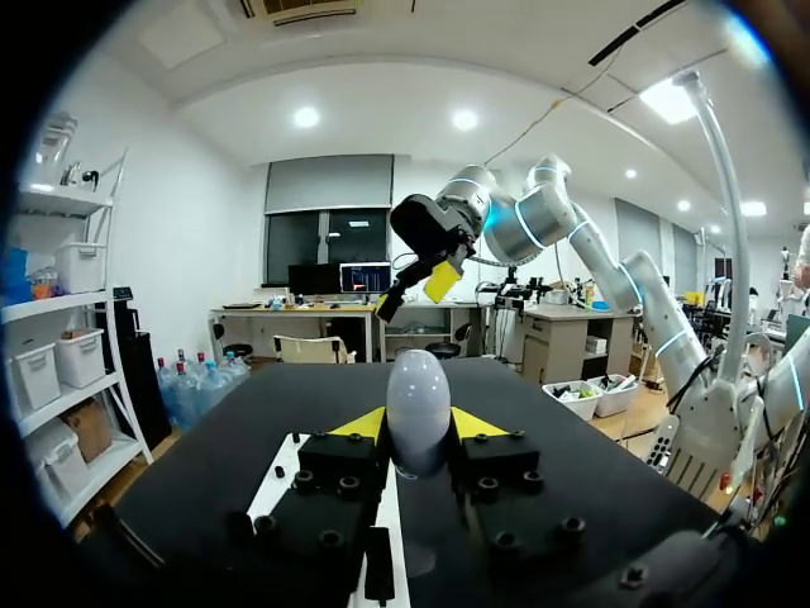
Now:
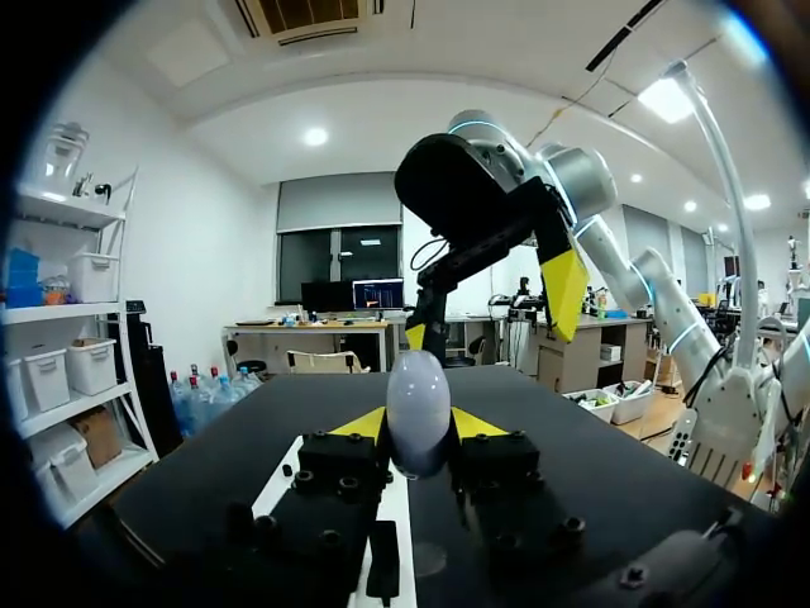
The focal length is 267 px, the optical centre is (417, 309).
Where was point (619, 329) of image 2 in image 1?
[605, 323]
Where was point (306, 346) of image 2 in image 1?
[293, 330]
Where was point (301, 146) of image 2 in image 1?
[293, 127]
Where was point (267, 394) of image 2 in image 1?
[260, 388]
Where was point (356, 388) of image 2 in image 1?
[345, 378]
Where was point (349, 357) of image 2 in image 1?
[336, 342]
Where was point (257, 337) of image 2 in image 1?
[243, 320]
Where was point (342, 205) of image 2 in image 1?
[332, 187]
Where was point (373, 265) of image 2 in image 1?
[361, 247]
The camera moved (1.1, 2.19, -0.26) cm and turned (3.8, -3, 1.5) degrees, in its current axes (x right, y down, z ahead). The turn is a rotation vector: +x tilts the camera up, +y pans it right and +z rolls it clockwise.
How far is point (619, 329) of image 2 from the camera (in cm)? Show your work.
Same point in image 1: (605, 323)
Lens distortion: too large to triangulate
Depth: about 177.9 cm
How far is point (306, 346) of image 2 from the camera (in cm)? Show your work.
Same point in image 1: (293, 330)
Lens distortion: too large to triangulate
Depth: about 285.1 cm
